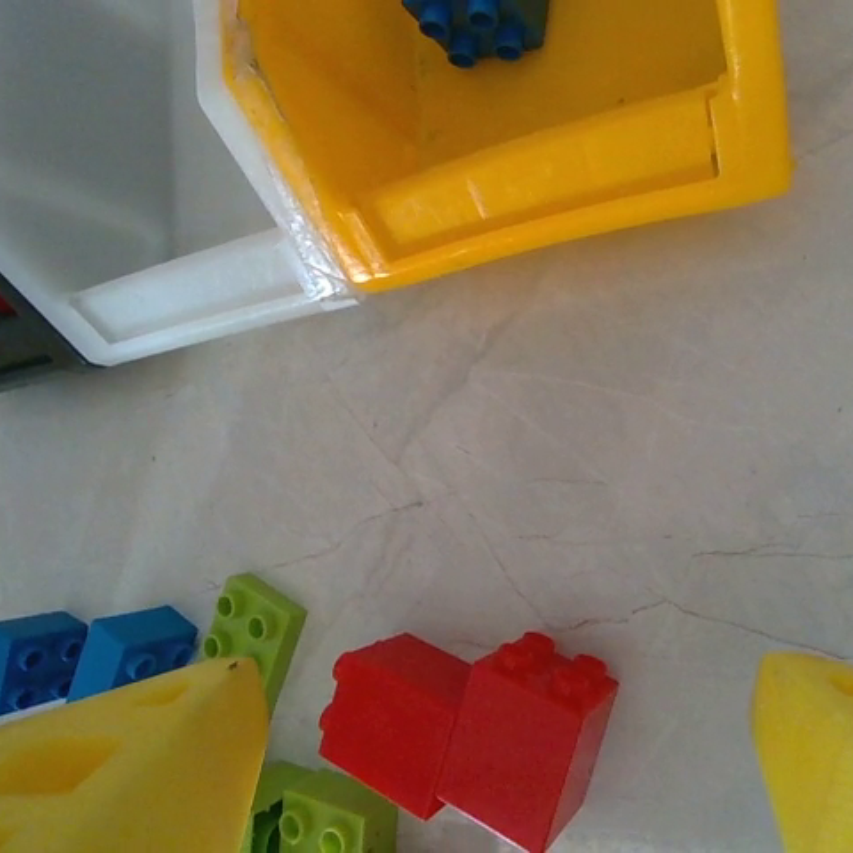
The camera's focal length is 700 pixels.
Between the orange-yellow bin at (x=402, y=132) and the blue brick at (x=31, y=653), the one farther from the gripper's fingertips is the blue brick.
In this photo, the way the white bin at (x=95, y=182) must go, left or right, to reach the orange-yellow bin at (x=402, y=132) is right.
The way the white bin at (x=95, y=182) must go, vertically in the frame, to land at the blue brick at (x=31, y=653) is down.
